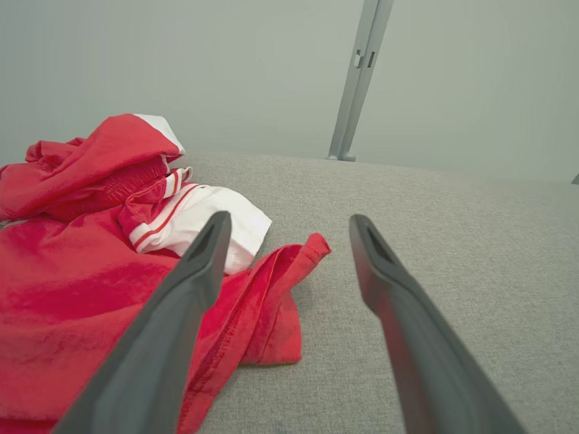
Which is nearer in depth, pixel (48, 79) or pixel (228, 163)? pixel (228, 163)
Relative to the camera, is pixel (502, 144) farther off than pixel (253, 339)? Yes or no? yes
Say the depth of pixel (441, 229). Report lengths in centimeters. about 33.8 cm
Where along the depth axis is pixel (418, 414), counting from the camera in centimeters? about 6.2 cm
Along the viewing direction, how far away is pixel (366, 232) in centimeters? about 9.5 cm
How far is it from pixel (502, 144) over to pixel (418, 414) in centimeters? about 100.8 cm
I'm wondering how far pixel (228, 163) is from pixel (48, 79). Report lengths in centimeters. about 47.3 cm
